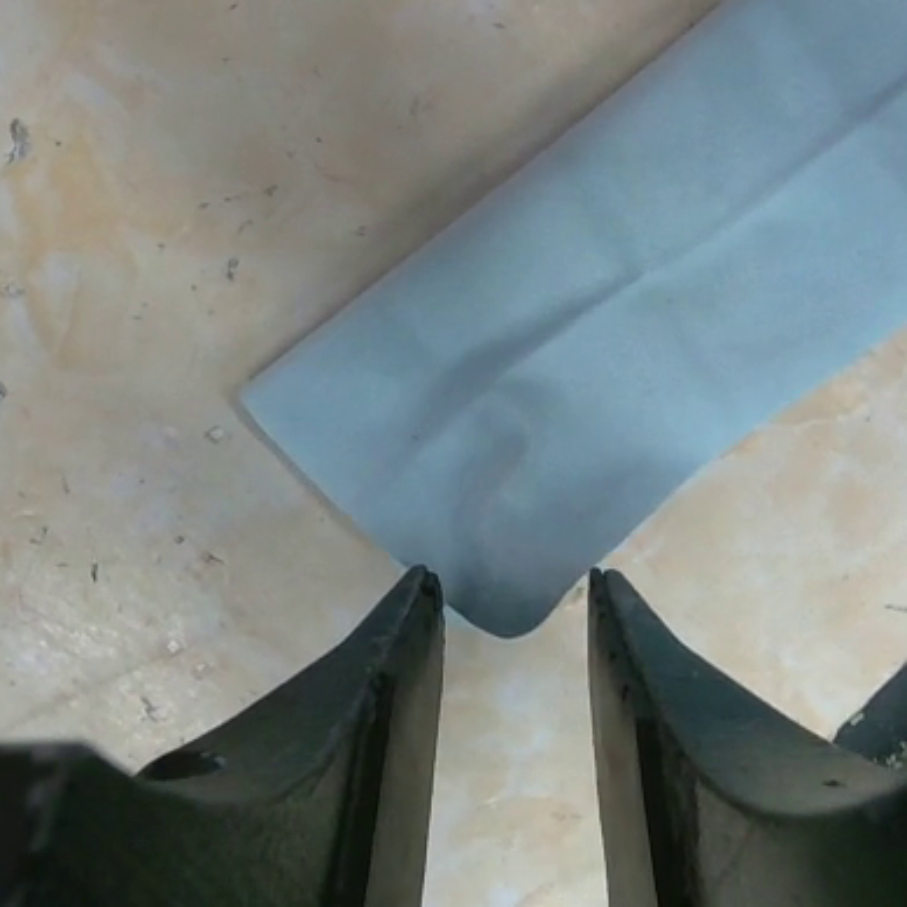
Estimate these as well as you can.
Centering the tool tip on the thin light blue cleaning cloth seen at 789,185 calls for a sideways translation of 1.9 inches to the right.
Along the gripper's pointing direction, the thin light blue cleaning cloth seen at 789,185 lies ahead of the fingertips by 2.6 inches.
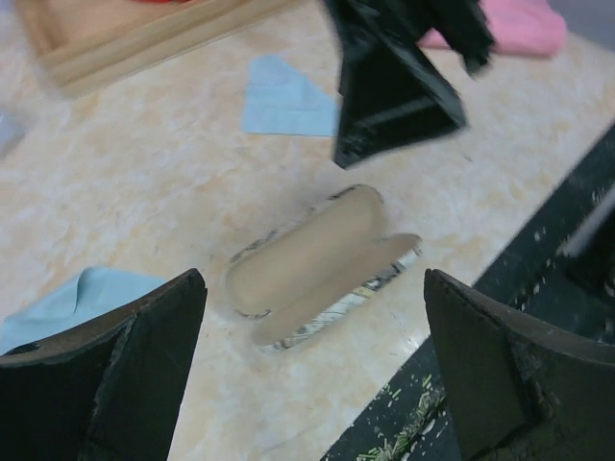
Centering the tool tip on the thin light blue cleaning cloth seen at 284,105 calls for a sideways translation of 1.4 inches to the left.
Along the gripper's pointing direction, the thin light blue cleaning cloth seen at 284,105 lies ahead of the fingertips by 12.4 inches.
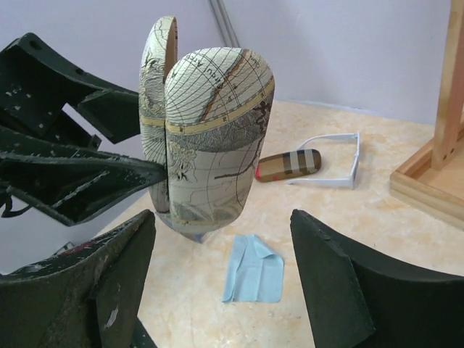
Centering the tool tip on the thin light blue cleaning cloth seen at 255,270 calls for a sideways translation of 1.9 inches to the right.
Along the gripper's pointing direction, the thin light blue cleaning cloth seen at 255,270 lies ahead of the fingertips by 4.8 inches.
